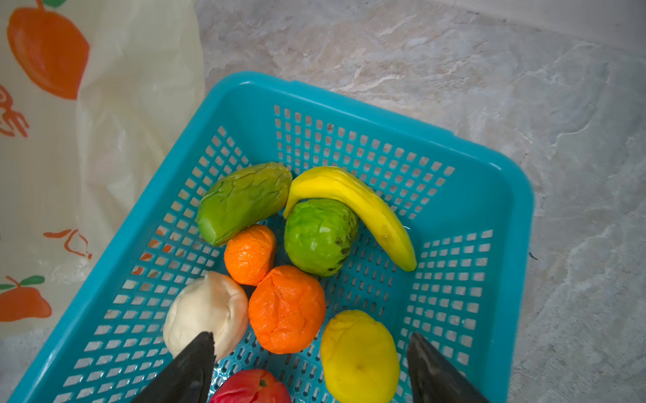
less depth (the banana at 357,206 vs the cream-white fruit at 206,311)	The cream-white fruit.
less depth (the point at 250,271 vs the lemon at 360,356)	The lemon at 360,356.
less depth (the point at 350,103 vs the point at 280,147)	The point at 350,103.
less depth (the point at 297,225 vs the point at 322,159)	The point at 297,225.
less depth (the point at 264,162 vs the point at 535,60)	The point at 264,162.
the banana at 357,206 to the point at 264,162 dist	4.8 inches.
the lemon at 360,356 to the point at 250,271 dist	4.4 inches.
